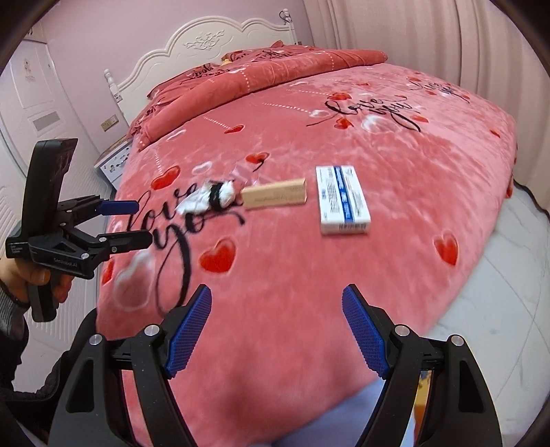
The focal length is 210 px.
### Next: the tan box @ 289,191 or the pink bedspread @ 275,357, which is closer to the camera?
The pink bedspread, it seems.

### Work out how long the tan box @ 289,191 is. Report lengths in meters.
Estimated 0.091m.

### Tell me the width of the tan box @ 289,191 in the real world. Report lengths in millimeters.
32mm or so.

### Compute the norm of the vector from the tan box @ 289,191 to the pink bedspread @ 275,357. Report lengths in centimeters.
Roughly 20.2cm in a straight line.

